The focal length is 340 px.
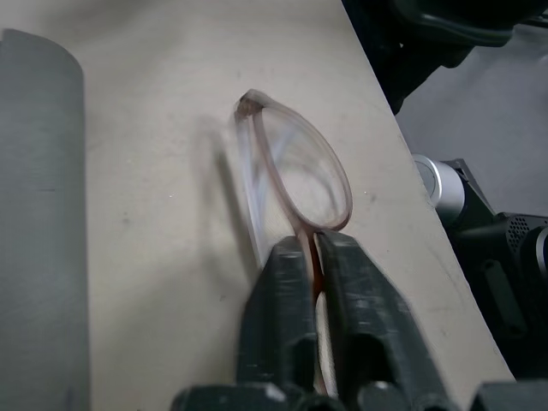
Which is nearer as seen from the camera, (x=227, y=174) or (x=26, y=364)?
(x=26, y=364)

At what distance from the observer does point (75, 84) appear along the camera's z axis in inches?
4.91

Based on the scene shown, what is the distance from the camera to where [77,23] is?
0.141m

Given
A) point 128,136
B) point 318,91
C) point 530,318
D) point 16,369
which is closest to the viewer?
point 16,369

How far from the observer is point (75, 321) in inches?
3.57

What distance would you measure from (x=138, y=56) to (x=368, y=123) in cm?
11.1

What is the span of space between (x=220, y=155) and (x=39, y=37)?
0.082m

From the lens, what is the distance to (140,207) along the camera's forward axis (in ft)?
0.376

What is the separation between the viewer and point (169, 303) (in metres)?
0.104

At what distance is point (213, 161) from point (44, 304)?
0.072 metres

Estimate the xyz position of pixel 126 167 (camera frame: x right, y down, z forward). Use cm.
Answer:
(-5.2, -1.4, 12.0)

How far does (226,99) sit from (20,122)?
0.248 feet

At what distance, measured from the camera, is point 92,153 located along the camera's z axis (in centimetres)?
11.7

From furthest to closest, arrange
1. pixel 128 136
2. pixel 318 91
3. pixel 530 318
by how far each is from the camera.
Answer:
pixel 530 318
pixel 318 91
pixel 128 136

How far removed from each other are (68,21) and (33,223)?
3.81 inches

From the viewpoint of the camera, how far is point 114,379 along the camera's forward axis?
3.55 inches

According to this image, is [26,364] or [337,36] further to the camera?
[337,36]

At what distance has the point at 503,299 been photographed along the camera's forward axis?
0.242m

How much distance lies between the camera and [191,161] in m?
0.129

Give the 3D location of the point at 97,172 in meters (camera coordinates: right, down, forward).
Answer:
(-0.061, -0.012, 0.115)

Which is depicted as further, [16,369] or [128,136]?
[128,136]

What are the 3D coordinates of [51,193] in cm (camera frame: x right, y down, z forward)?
(-6.8, -0.4, 10.2)

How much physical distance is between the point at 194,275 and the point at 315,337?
58 millimetres
